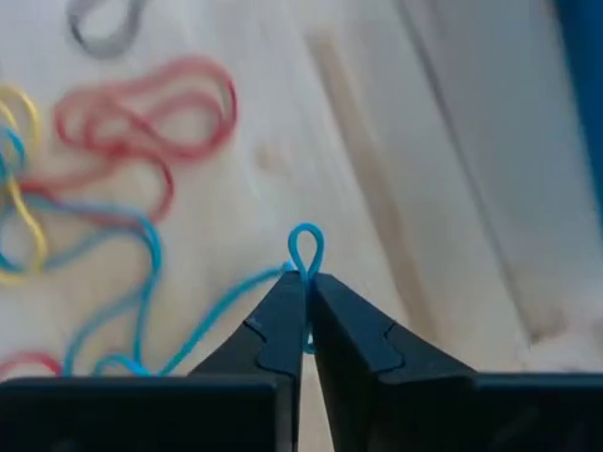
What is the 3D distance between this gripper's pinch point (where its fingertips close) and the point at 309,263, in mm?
62

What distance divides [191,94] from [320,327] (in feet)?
0.411

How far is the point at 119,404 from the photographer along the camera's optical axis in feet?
0.110

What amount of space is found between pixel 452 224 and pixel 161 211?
4.82 inches

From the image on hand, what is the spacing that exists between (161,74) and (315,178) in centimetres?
8.1

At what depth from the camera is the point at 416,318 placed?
172 mm

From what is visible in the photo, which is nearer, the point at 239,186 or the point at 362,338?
the point at 362,338

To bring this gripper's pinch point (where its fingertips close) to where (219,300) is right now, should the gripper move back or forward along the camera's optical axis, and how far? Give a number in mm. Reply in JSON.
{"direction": "forward", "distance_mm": 59}

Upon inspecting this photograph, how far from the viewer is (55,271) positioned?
0.166 meters

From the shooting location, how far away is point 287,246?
172 millimetres

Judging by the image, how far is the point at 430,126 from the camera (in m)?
0.178

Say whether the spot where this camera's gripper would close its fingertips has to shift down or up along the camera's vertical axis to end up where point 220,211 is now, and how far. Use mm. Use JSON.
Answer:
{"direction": "up", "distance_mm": 24}

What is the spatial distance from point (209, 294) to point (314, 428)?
0.069 meters

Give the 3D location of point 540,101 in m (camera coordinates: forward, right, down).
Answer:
(0.181, 0.102, -0.053)

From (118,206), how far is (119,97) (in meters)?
0.048

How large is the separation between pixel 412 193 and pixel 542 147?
5.9 centimetres

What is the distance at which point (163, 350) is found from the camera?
0.546 feet

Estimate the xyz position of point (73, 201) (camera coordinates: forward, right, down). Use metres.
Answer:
(0.169, -0.097, -0.010)

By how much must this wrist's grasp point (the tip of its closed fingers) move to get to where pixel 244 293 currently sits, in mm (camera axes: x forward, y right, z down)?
(60, -27, 10)

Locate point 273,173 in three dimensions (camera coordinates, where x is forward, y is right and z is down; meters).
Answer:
(0.174, -0.012, -0.022)

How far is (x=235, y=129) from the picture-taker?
0.174 meters

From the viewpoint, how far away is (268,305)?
0.084 meters

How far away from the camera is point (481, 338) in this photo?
17.3 centimetres

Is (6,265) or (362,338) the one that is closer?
(362,338)
